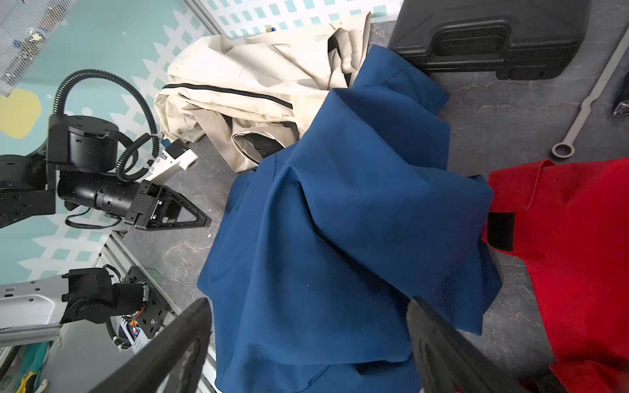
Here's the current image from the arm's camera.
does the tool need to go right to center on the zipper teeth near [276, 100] No
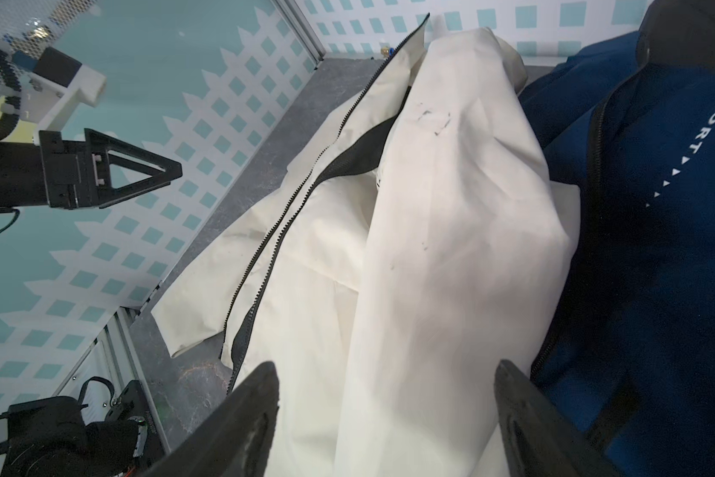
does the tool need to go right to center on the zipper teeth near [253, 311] No
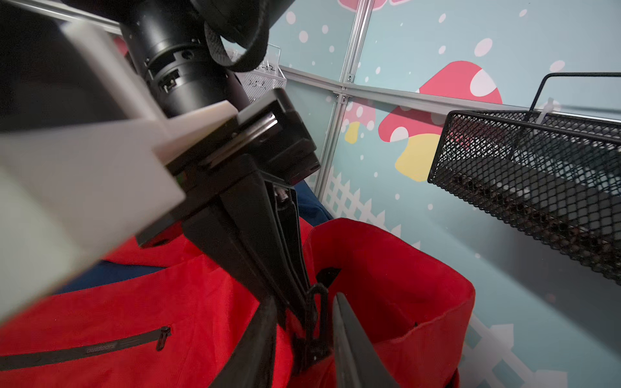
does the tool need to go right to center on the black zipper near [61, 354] No
